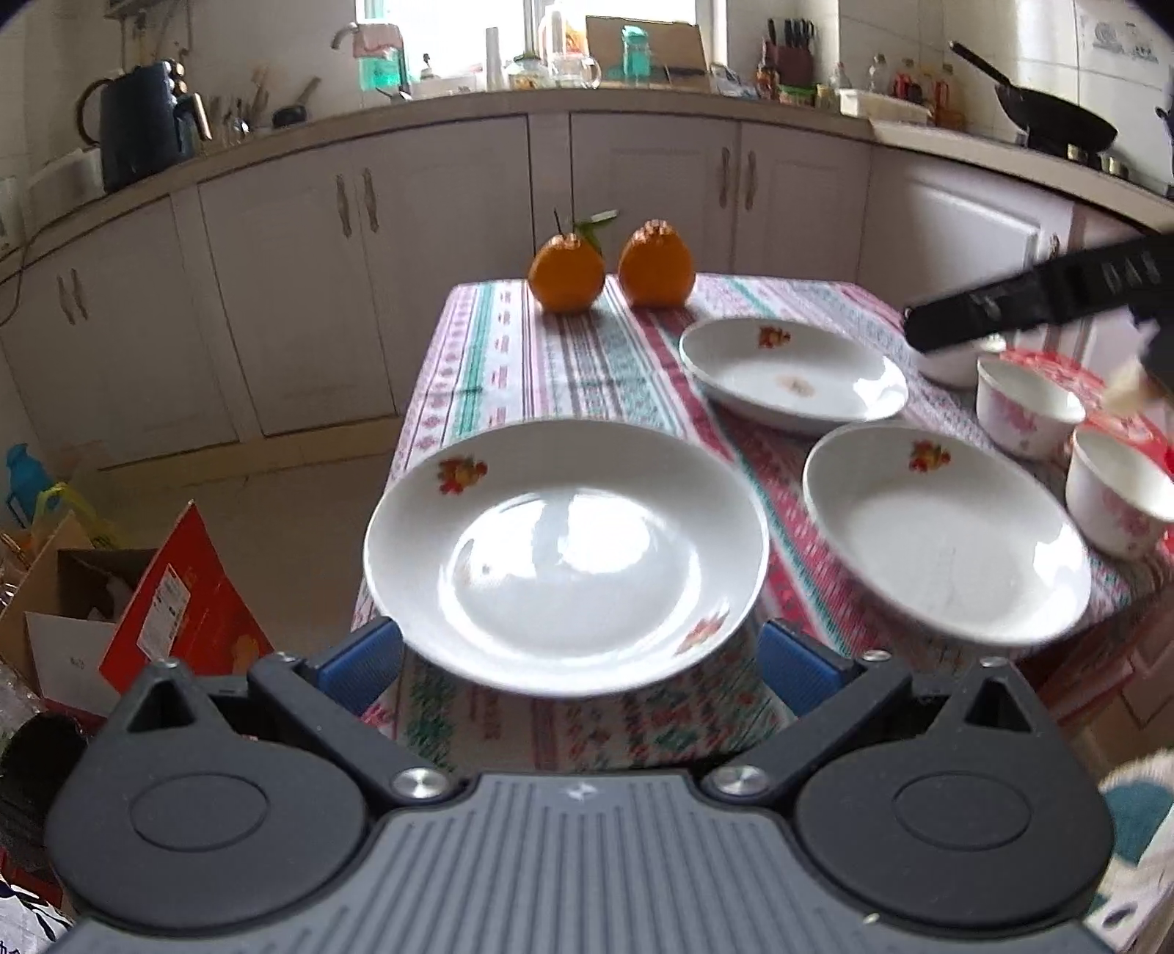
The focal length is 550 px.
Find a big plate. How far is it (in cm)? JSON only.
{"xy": [540, 558], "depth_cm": 26.8}
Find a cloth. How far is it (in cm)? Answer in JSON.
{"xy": [499, 362], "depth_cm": 45.4}
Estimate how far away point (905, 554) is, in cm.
26.1
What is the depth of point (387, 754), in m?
0.065
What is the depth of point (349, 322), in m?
1.132
